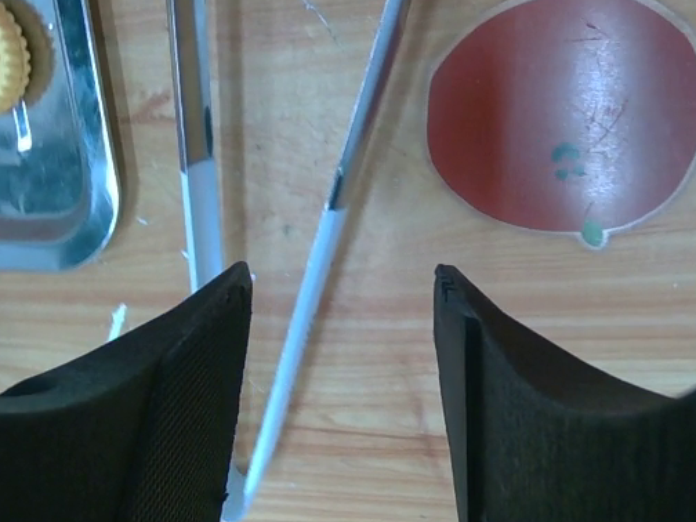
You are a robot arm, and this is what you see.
Looking at the image, does the red coaster at (571, 97) sit to the right of the end effector? Yes or no?
Answer: yes
Along the approach axis only, how far from the fingertips to the red coaster at (571, 97)?
Answer: 6.5 cm
